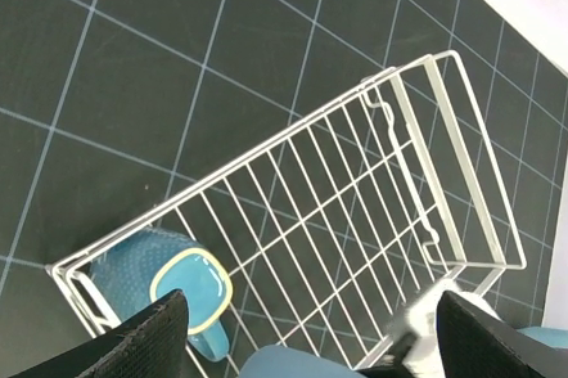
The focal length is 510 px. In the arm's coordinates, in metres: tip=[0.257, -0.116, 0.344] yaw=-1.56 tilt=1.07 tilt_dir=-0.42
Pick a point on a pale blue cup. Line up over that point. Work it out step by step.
Pale blue cup: at (154, 262)
Spot straight below the gripper: (98, 284)
Gap right in the picture ~ 0.021 m
Gap up in the picture ~ 0.015 m
Picture right, in the arm's axes = (cos(yaw), sin(yaw)) = (cos(-1.56), sin(-1.56)) = (0.011, -1.000)
Picture up, in the arm's axes = (-sin(yaw), cos(yaw)) = (1.000, 0.011)
Move = gap right * picture right + gap up * picture up = 0.021 * (0.011, -1.000) + 0.015 * (1.000, 0.011) = (0.015, -0.021) m
Goal = tip + move = (0.257, -0.116) + (0.015, -0.021) = (0.272, -0.137) m
Length of the move = sqrt(0.015**2 + (-0.021)**2) = 0.026 m
Lined up before the move (within 0.02 m)? 0.026 >= 0.02, so no
